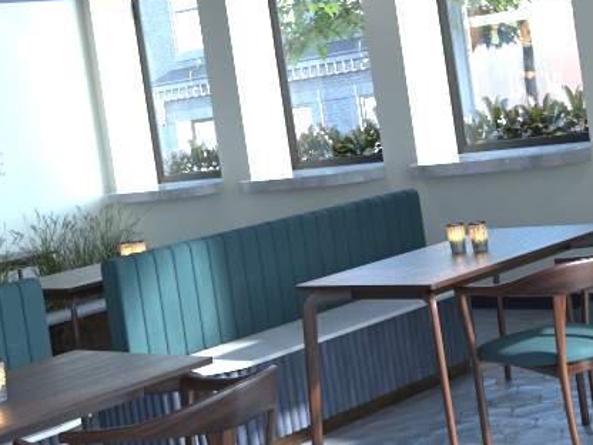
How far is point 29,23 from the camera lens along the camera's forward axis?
10309 millimetres

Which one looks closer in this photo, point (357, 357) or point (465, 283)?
point (465, 283)

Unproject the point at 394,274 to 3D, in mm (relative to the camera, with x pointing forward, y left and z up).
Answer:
(5208, -396, -210)

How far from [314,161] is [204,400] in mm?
6667

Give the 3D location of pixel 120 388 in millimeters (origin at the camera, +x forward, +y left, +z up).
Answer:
(3678, 512, -481)

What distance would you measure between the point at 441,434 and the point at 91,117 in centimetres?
599

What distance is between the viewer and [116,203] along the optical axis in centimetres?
1036

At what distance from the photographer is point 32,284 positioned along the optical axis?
16.8ft

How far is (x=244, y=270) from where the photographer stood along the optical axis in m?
6.01

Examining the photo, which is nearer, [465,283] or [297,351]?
[465,283]

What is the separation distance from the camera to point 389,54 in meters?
8.64

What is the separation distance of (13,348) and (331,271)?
1962 mm

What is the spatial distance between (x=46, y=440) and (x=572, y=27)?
16.3 ft

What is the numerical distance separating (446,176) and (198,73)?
2.95m

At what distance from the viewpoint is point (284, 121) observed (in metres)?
10.0

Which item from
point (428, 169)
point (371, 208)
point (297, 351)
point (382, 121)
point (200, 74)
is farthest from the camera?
point (200, 74)

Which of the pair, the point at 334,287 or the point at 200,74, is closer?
the point at 334,287

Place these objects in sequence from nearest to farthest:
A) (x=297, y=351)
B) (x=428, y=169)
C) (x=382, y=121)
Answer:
(x=297, y=351) < (x=428, y=169) < (x=382, y=121)

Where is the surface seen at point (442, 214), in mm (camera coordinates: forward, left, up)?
(8577, -978, 57)

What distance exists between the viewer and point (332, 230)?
6.50m

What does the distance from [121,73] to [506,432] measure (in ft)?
20.8

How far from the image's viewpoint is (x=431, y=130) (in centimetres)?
876

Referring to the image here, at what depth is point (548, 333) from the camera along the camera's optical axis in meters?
4.97
